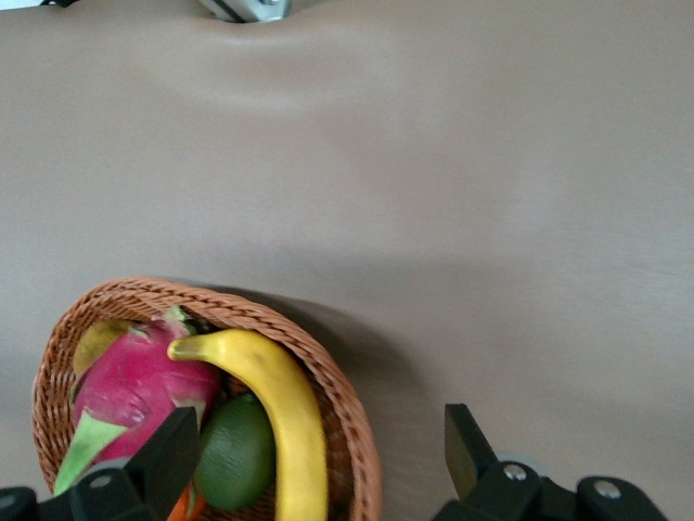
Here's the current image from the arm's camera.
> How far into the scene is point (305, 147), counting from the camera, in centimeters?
Somewhere near 37 cm.
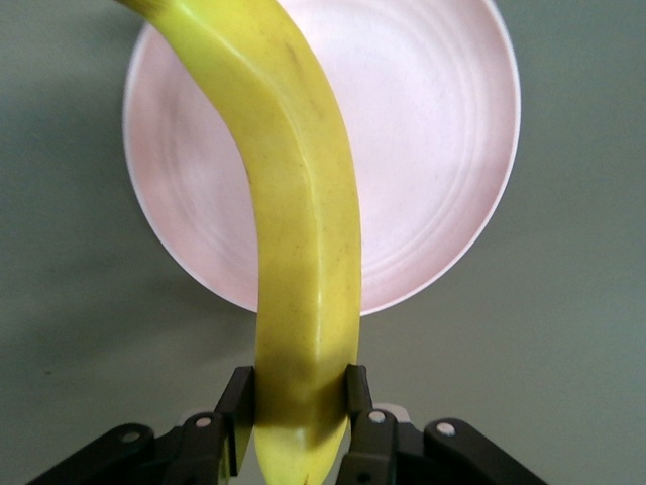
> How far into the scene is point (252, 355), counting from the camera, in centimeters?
Somewhere near 27 cm.
